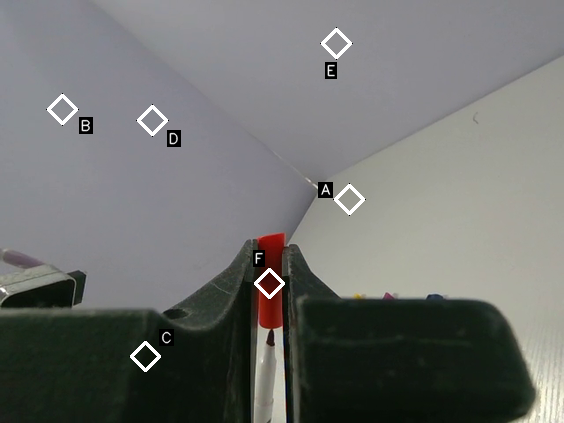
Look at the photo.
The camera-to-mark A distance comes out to 751 mm.
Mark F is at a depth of 147 mm.
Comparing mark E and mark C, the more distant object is mark E.
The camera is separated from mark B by 754 mm.
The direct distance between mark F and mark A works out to 622 mm.
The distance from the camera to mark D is 845 mm.
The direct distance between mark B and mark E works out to 604 mm.
